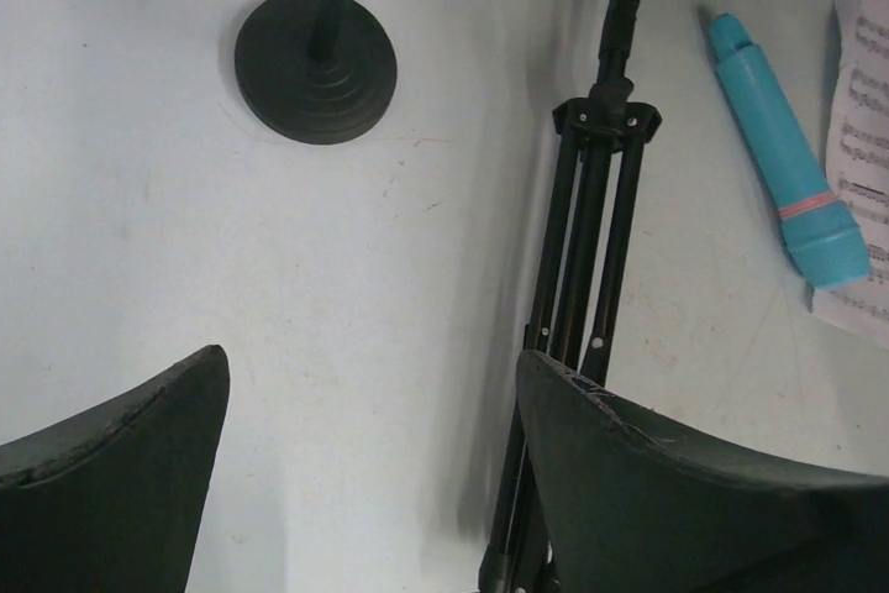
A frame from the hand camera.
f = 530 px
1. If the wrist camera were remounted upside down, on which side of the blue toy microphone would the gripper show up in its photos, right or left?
Right
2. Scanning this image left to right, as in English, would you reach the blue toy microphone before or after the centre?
After
